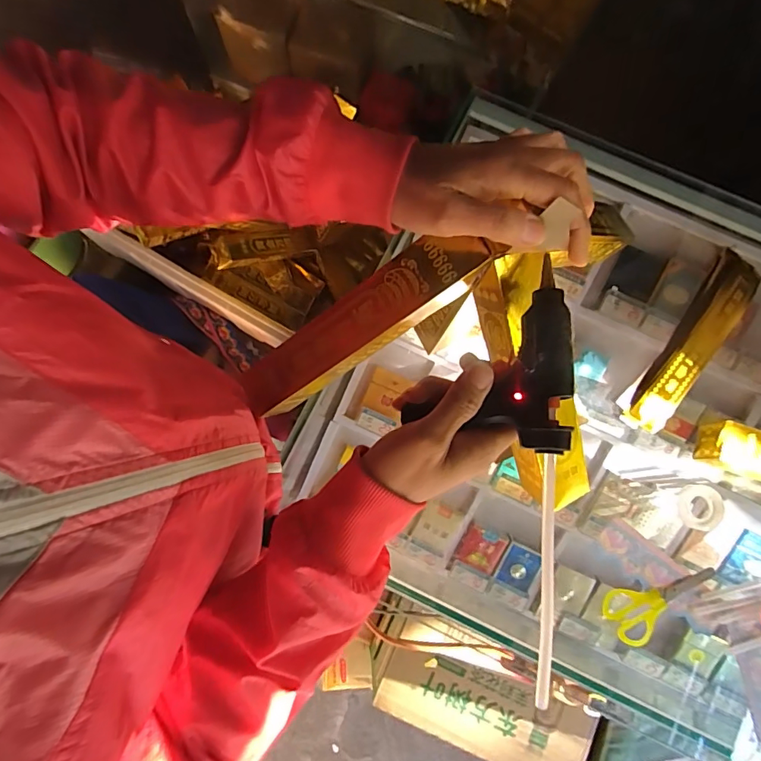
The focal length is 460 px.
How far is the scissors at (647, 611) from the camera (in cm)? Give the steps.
Edge pixels: (709, 568), (630, 647)
Real size parallel to the image plane: about 11.7 cm
Size in pixels = sqrt((709 - 630)^2 + (647 - 568)^2) = 112 px
Depth = focal length * real size / size in pixels = 460 * 11.7 / 112 = 48.1 cm
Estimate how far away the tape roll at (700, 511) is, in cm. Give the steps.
Edge pixels: (676, 508), (725, 508)
Real size parallel to the image plane: about 5.2 cm
Size in pixels = 725 - 676 = 49 px
Depth = focal length * real size / size in pixels = 460 * 5.2 / 49 = 48.8 cm
